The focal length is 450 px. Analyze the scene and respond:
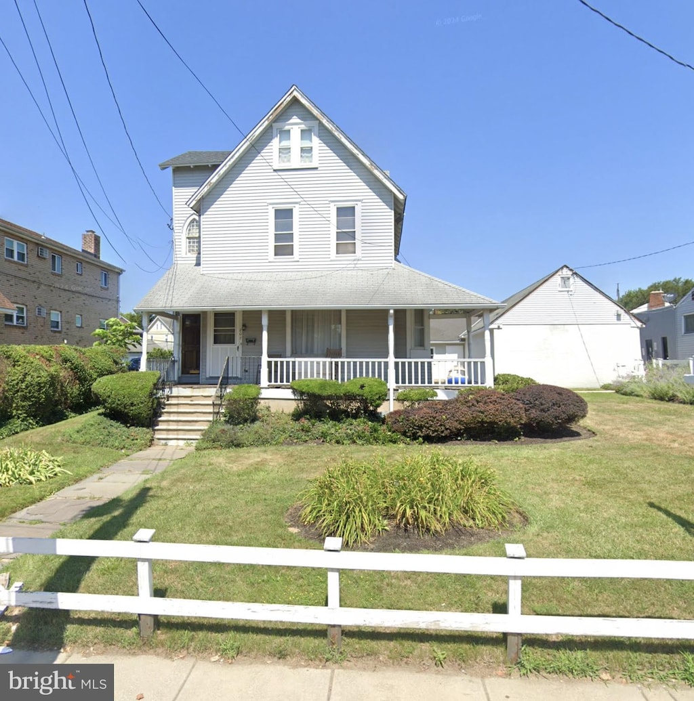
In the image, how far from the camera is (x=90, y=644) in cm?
336

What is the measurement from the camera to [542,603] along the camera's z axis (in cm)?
378

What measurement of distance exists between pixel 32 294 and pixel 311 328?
741 inches

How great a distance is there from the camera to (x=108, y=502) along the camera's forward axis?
665 centimetres

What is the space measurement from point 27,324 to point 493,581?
27.4 m

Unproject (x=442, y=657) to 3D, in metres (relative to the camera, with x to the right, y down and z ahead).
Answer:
(0.67, 2.16, 3.15)

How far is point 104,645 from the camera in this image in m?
3.35

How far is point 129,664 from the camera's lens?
3154 mm

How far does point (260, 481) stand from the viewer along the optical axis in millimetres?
7492

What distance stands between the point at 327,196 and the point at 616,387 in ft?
52.9

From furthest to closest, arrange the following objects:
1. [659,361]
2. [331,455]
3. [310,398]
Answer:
[659,361] > [310,398] > [331,455]

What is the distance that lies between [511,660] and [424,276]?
12264mm

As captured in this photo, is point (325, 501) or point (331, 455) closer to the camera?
point (325, 501)

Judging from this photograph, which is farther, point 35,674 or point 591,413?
point 591,413

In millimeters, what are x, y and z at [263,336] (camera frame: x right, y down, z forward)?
(-2434, -397, 13172)

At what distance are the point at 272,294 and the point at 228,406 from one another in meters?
3.93

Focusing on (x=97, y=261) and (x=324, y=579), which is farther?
(x=97, y=261)

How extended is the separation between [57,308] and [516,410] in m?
26.9

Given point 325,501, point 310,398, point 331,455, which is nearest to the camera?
point 325,501

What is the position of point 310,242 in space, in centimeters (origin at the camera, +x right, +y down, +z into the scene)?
(-124, -363, 1505)

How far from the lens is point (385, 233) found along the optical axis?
1498 cm

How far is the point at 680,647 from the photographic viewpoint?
3.26m

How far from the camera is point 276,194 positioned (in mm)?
15219
